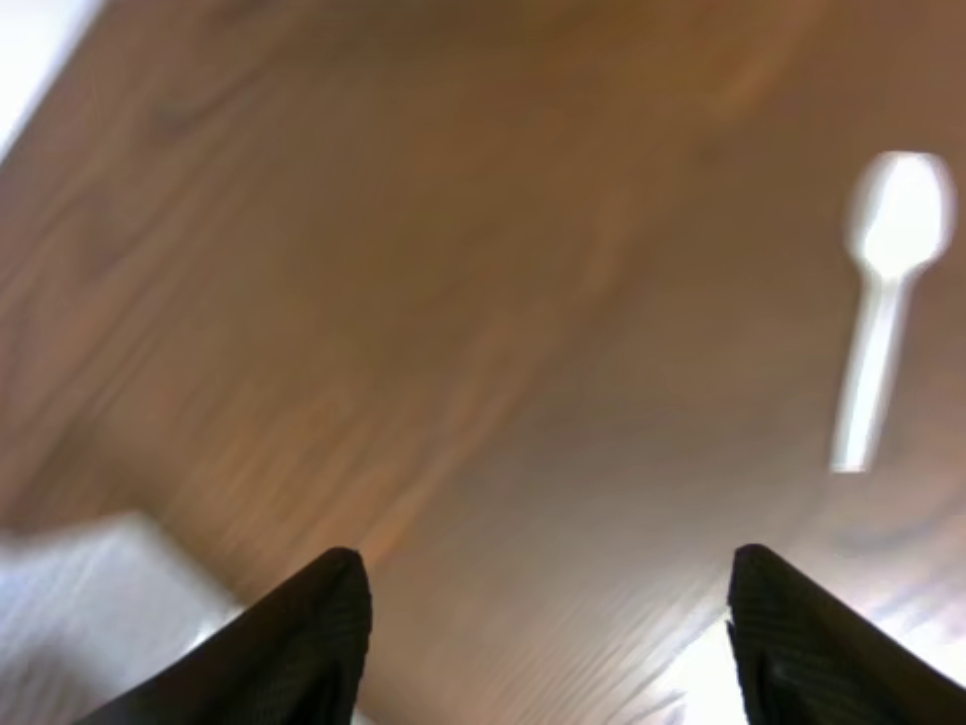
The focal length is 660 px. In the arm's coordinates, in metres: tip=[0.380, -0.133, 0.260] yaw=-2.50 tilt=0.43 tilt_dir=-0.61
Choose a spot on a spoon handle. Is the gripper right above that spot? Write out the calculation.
Spoon handle: pixel (880, 319)
Where the gripper would land: (610, 411)
Error right in the picture ≈ 0.141 m
Error up in the picture ≈ 0.052 m
Picture right, in the arm's axes = (cos(yaw), sin(yaw)) = (cos(-2.50), sin(-2.50)) = (-0.801, -0.598)
Picture up, in the arm's axes = (-sin(yaw), cos(yaw)) = (0.598, -0.801)
Move = error right * picture right + error up * picture up = 0.141 * (-0.801, -0.598) + 0.052 * (0.598, -0.801) = (-0.082, -0.126) m
Target = tip + move = (0.380, -0.133) + (-0.082, -0.126) = (0.298, -0.259) m
Length of the move = sqrt((-0.082)^2 + (-0.126)^2) = 0.150 m
Lined up (within 0.02 m)? 0.150 >= 0.02, so no
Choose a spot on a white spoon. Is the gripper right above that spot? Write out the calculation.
White spoon: pixel (902, 208)
Where the gripper would land: (610, 411)
Error right in the picture ≈ 0.151 m
Error up in the picture ≈ 0.108 m
Picture right, in the arm's axes = (cos(yaw), sin(yaw)) = (cos(-2.50), sin(-2.50)) = (-0.801, -0.598)
Picture up, in the arm's axes = (-sin(yaw), cos(yaw)) = (0.598, -0.801)
Move = error right * picture right + error up * picture up = 0.151 * (-0.801, -0.598) + 0.108 * (0.598, -0.801) = (-0.056, -0.177) m
Target = tip + move = (0.380, -0.133) + (-0.056, -0.177) = (0.324, -0.310) m
Length of the move = sqrt((-0.056)^2 + (-0.177)^2) = 0.186 m
Lined up (within 0.02 m)? 0.186 >= 0.02, so no
